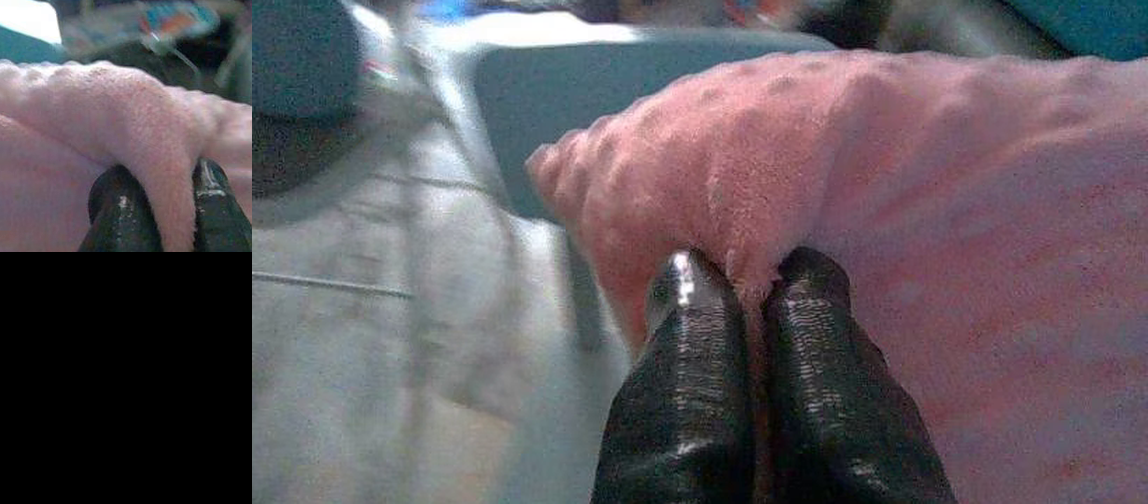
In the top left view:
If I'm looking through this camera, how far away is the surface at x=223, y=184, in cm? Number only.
7.3
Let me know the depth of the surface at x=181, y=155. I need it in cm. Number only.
7.5
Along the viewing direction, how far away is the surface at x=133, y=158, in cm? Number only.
7.6
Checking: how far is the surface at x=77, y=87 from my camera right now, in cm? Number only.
10.2
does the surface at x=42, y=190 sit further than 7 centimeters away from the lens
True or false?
true
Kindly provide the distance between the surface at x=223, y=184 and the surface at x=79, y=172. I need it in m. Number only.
0.043
